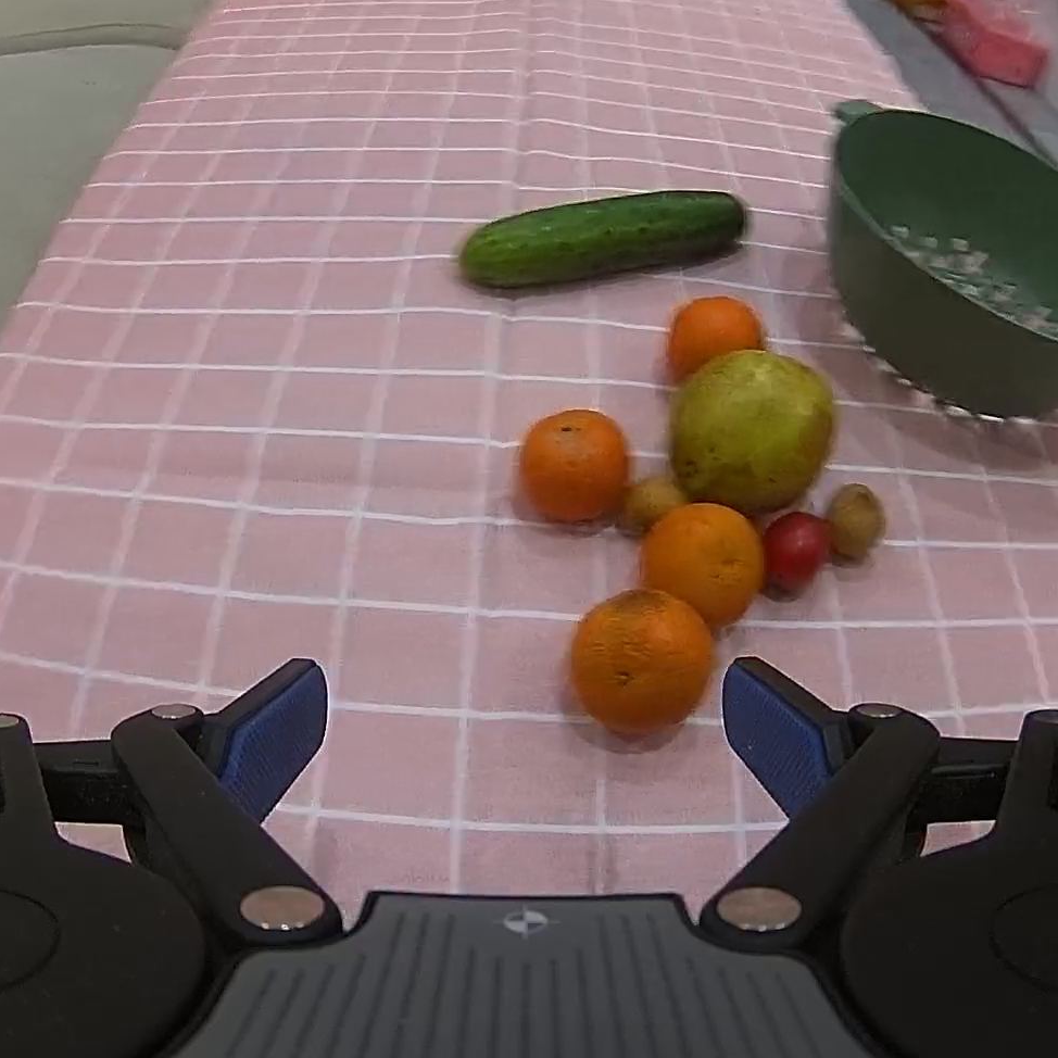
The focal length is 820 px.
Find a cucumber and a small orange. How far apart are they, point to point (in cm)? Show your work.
Cucumber: at (660, 227), depth ≈ 39.1 cm
Small orange: at (642, 649), depth ≈ 24.5 cm
Offset in the image plane ≈ 18.2 cm
Depth offset = 39.1 - 24.5 = 14.6 cm
Total distance = √(offset in the image plane² + depth offset²) = √(18.2² + 14.6²) = 23.3 cm
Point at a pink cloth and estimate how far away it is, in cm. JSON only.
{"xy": [238, 433], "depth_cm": 33.7}
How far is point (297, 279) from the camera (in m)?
0.398
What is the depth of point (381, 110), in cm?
50.8
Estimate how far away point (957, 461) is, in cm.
35.1
